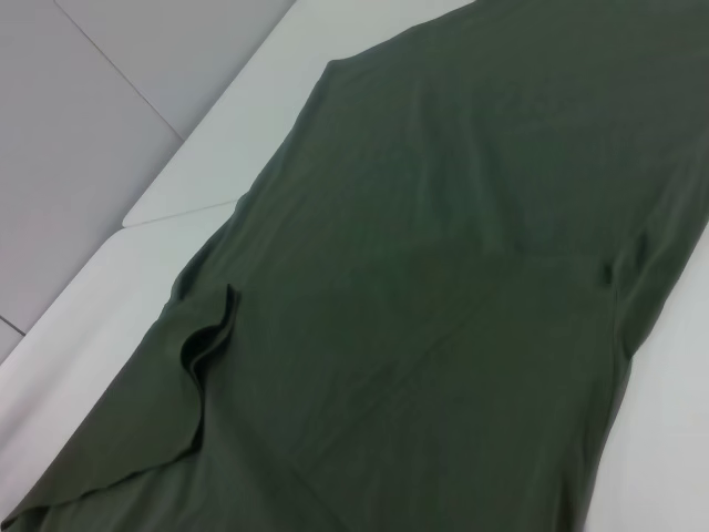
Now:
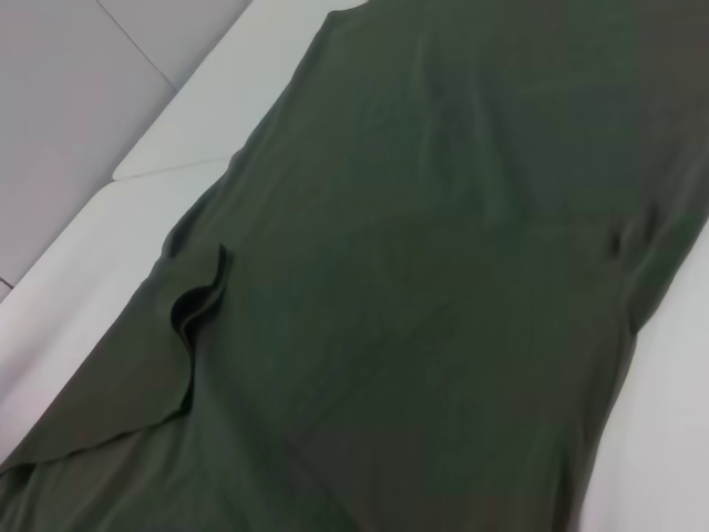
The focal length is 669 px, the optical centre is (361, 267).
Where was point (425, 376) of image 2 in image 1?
[430, 405]
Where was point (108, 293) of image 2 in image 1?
[118, 336]
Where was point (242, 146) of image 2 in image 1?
[247, 190]
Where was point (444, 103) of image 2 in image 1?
[441, 144]
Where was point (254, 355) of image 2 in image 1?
[262, 391]
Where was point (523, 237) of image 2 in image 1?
[520, 269]
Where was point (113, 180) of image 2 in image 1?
[123, 227]
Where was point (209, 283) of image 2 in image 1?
[218, 322]
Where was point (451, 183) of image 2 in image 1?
[450, 219]
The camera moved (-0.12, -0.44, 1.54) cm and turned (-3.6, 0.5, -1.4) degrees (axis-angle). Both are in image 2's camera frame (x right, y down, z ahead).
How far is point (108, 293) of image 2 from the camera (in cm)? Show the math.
In image 1: (118, 336)
Lens distortion: small
With the camera's turn undone = (118, 336) rotated by (3.6, -0.5, 1.4) degrees = (111, 288)
Parallax in y = 288 - 293 = -5 px, too small to triangulate
Depth: about 70.7 cm
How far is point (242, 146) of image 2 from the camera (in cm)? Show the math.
In image 1: (247, 190)
Lens distortion: small
With the camera's turn undone = (247, 190) rotated by (3.6, -0.5, 1.4) degrees = (242, 144)
Parallax in y = 144 - 146 = -2 px, too small to triangulate
Depth: about 76.6 cm
